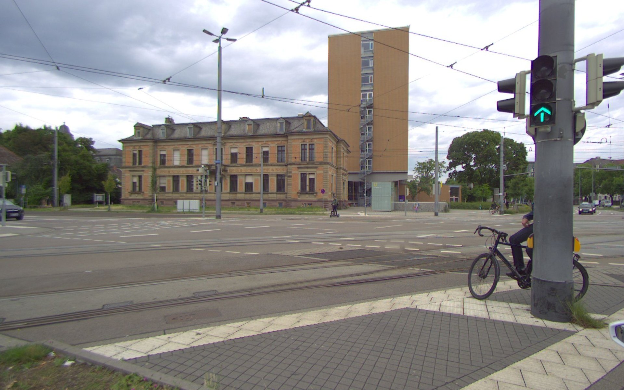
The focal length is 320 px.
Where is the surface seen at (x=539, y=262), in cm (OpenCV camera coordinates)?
(288, 81, 410)

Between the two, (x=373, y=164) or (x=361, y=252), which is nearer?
(x=361, y=252)

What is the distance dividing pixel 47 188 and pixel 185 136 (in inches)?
936

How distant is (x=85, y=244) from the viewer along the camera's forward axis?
9883 mm

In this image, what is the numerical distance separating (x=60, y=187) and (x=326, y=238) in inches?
1912

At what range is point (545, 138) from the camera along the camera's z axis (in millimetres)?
4066

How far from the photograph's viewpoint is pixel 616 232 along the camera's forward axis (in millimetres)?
14844

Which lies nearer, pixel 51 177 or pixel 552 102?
pixel 552 102

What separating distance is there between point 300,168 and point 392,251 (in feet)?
124

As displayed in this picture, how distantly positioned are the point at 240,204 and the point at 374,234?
108 ft

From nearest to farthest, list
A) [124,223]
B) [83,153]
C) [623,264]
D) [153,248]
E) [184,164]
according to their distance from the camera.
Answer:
[623,264] → [153,248] → [124,223] → [184,164] → [83,153]

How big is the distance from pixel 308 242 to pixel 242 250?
245 cm

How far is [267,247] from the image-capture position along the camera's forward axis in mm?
9562

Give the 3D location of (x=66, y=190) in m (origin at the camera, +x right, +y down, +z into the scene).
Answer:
(-42.06, -1.06, 54.30)

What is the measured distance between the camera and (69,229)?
14821mm

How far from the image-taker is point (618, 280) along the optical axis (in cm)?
580

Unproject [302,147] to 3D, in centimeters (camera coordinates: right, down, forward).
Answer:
(-173, -704, 4652)

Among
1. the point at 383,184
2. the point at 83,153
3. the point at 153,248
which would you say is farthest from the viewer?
the point at 83,153

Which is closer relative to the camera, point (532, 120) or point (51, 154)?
point (532, 120)

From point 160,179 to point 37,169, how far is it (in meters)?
21.4

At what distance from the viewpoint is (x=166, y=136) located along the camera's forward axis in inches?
2059

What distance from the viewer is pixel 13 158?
5644cm

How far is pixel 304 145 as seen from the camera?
46437 millimetres
